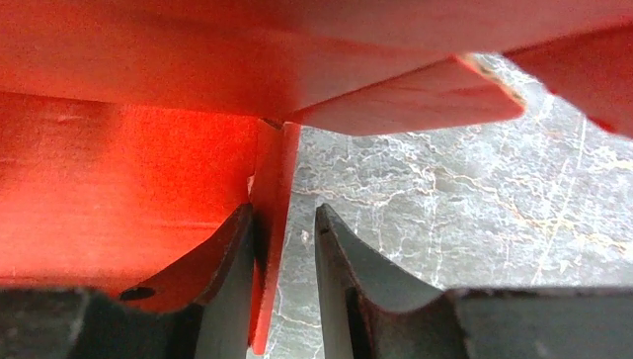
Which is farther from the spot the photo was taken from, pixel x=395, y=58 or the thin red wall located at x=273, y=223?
My answer is the thin red wall located at x=273, y=223.
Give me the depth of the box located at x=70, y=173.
Close to 141 millimeters.
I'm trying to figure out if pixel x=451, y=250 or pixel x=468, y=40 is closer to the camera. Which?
That would be pixel x=468, y=40.
